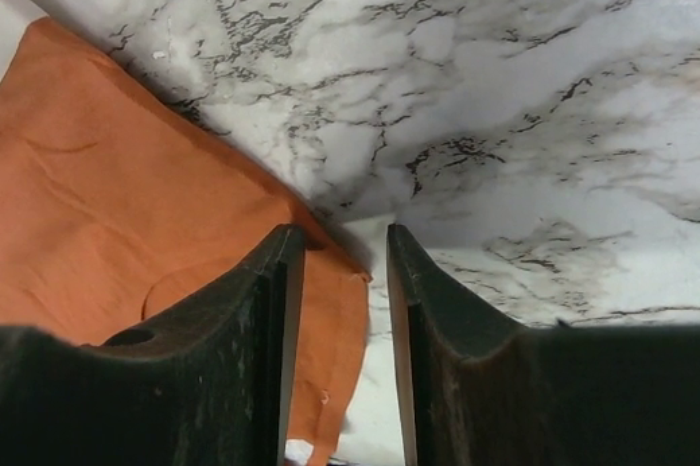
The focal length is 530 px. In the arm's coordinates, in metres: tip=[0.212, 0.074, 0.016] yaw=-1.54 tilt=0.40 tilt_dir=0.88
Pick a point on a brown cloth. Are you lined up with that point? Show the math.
Brown cloth: pixel (86, 208)
Where the gripper would land: (351, 223)
Offset right in the image: about -0.091 m
Offset up in the image: about -0.008 m, after correcting for the viewing angle (in raw pixels, the point is above the landing spot)
Image right, in the arm's axes = (cos(yaw), sin(yaw)) = (cos(-1.54), sin(-1.54)) = (0.031, -1.000)
Image up, in the arm's axes = (-sin(yaw), cos(yaw)) = (1.000, 0.031)
Move = offset right * image right + offset up * image up = -0.091 * (0.031, -1.000) + (-0.008) * (1.000, 0.031) = (-0.011, 0.091) m
New position = tip + move = (0.212, 0.074) + (-0.011, 0.091) = (0.201, 0.165) m
Length of the move = sqrt((-0.011)^2 + 0.091^2) = 0.092 m
Lined up (within 0.02 m)? 0.092 >= 0.02, so no
